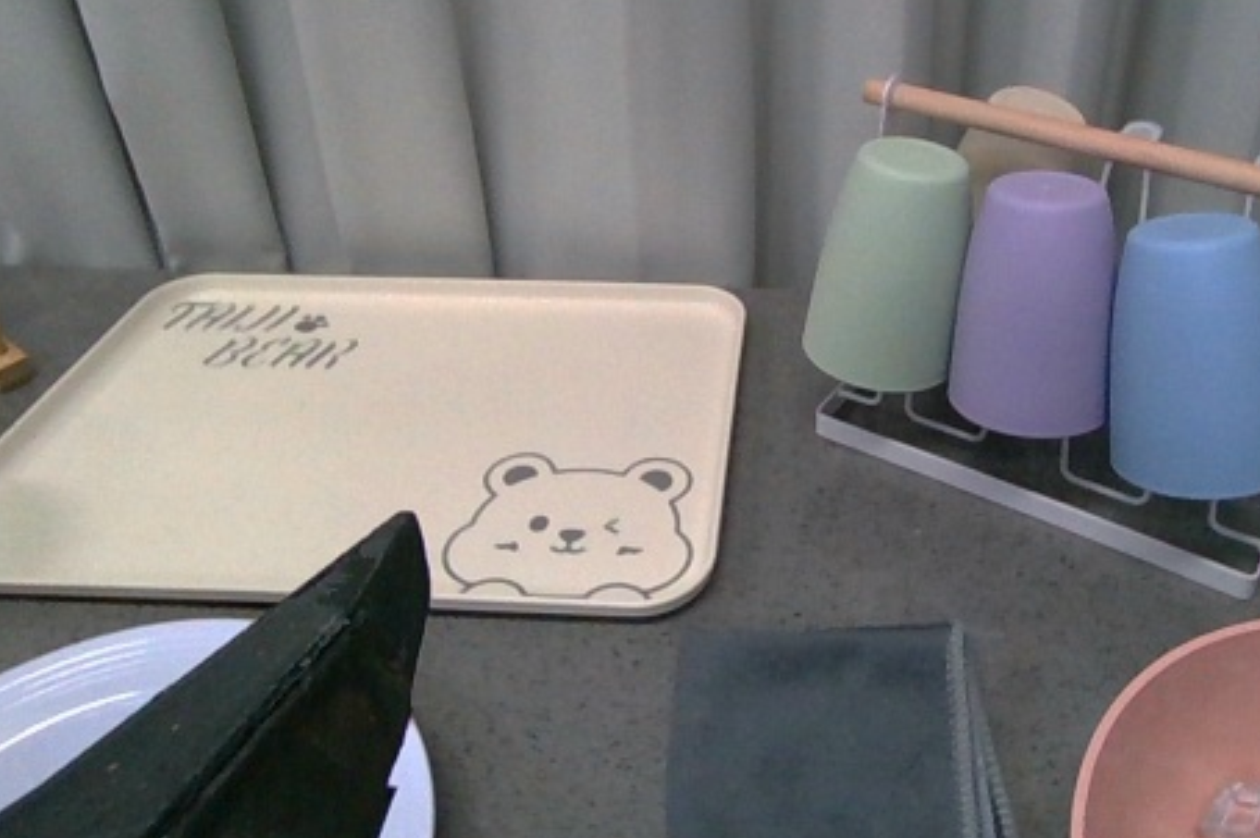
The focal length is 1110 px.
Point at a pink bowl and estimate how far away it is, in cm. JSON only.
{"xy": [1258, 697], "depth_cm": 36.5}
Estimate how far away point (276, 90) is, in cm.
70.2
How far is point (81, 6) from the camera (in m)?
0.653
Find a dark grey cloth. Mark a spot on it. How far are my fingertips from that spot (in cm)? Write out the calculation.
Where the fingertips would meet: at (858, 543), depth ≈ 10.0 cm
Dark grey cloth: at (839, 806), depth ≈ 39.9 cm
Ahead = object depth - fingertip depth = 39.9 - 10.0 = 29.9 cm
Right of the fingertips ≈ 1.7 cm
Down from the fingertips ≈ 16.3 cm
Distance = √(ahead² + right² + down²) = √(29.9² + 1.7² + 16.3²) = 34.1 cm
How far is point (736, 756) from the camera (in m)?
0.419
